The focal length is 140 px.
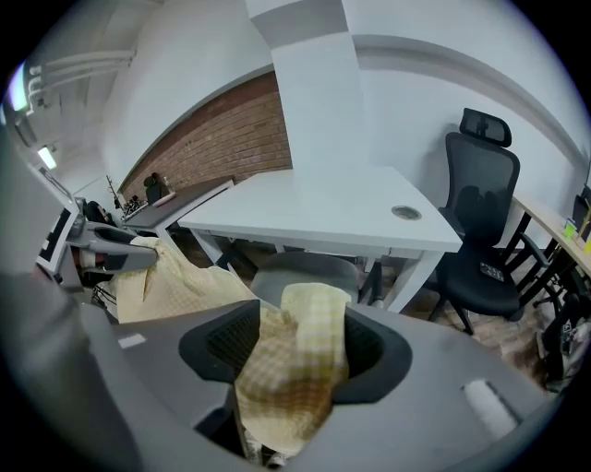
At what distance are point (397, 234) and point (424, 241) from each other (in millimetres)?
52

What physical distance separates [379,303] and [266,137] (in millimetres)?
1135

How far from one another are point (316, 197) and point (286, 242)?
16.0 centimetres

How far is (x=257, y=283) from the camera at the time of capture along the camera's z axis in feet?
1.835

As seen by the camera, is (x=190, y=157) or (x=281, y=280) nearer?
(x=281, y=280)

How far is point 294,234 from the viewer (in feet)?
0.925

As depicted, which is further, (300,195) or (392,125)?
(392,125)

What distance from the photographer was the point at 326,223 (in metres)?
0.275

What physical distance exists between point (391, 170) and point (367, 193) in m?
0.351

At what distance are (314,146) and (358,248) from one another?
0.652m

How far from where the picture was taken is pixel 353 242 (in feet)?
0.816

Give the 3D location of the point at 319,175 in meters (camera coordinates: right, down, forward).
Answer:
(0.112, -0.255, 0.582)

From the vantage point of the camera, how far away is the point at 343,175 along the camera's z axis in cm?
53.6

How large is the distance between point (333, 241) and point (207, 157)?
1457 millimetres

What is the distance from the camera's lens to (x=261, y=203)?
0.421 m

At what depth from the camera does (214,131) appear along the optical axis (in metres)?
0.940

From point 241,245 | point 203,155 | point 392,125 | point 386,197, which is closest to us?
point 386,197

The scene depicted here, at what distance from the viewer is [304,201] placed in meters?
0.379

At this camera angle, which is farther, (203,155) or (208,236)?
(203,155)

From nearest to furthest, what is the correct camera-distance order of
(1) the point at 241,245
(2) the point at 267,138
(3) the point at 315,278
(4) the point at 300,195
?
(4) the point at 300,195 → (3) the point at 315,278 → (2) the point at 267,138 → (1) the point at 241,245

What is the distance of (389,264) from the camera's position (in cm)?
102.5

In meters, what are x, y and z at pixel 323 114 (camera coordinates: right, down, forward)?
(0.146, -0.595, 0.565)

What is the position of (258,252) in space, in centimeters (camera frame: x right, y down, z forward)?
(-39.9, 20.6, 149.2)
